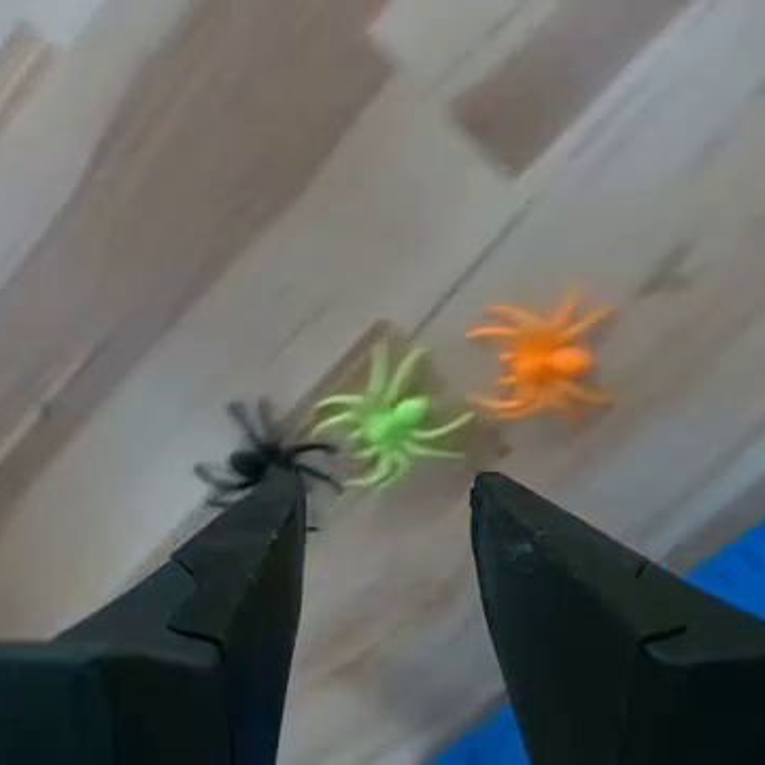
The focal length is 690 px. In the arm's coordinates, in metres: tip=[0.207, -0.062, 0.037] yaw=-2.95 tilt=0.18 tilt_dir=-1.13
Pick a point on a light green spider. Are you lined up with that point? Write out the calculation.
Light green spider: at (383, 415)
Where the gripper would land: (389, 435)
Gap right in the image ≈ -0.001 m
Gap up in the image ≈ 0.004 m
Image right, in the arm's axes = (cos(yaw), sin(yaw)) = (cos(-2.95), sin(-2.95)) = (-0.982, -0.190)
Image up, in the arm's axes = (-sin(yaw), cos(yaw)) = (0.190, -0.982)
Move = gap right * image right + gap up * image up = -0.001 * (-0.982, -0.190) + 0.004 * (0.190, -0.982) = (0.002, -0.004) m
New position = tip + move = (0.207, -0.062) + (0.002, -0.004) = (0.209, -0.066) m
Length of the move = sqrt(0.002^2 + (-0.004)^2) = 0.004 m
Lined up (within 0.02 m)? 0.004 < 0.02, so yes
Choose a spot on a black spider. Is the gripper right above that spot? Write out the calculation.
Black spider: at (266, 453)
Where the gripper would land: (389, 435)
Gap right in the image ≈ -0.028 m
Gap up in the image ≈ -0.006 m
Image right, in the arm's axes = (cos(yaw), sin(yaw)) = (cos(-2.95), sin(-2.95)) = (-0.982, -0.190)
Image up, in the arm's axes = (-sin(yaw), cos(yaw)) = (0.190, -0.982)
Move = gap right * image right + gap up * image up = -0.028 * (-0.982, -0.190) + (-0.006) * (0.190, -0.982) = (0.026, 0.011) m
New position = tip + move = (0.207, -0.062) + (0.026, 0.011) = (0.233, -0.051) m
Length of the move = sqrt(0.026^2 + 0.011^2) = 0.028 m
Lined up (within 0.02 m)? 0.028 >= 0.02, so no
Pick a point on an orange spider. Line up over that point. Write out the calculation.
Orange spider: at (549, 360)
Where the gripper would land: (389, 435)
Gap right in the image ≈ 0.035 m
Gap up in the image ≈ 0.018 m
Image right, in the arm's axes = (cos(yaw), sin(yaw)) = (cos(-2.95), sin(-2.95)) = (-0.982, -0.190)
Image up, in the arm's axes = (-sin(yaw), cos(yaw)) = (0.190, -0.982)
Move = gap right * image right + gap up * image up = 0.035 * (-0.982, -0.190) + 0.018 * (0.190, -0.982) = (-0.031, -0.024) m
New position = tip + move = (0.207, -0.062) + (-0.031, -0.024) = (0.176, -0.086) m
Length of the move = sqrt((-0.031)^2 + (-0.024)^2) = 0.039 m
Lined up before moving (within 0.02 m)? 0.039 >= 0.02, so no
